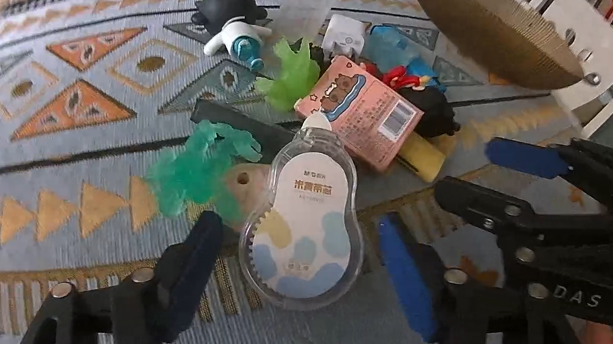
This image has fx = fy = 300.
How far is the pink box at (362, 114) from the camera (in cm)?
15.4
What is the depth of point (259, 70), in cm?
18.9
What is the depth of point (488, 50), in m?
0.22
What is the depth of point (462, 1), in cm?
20.7
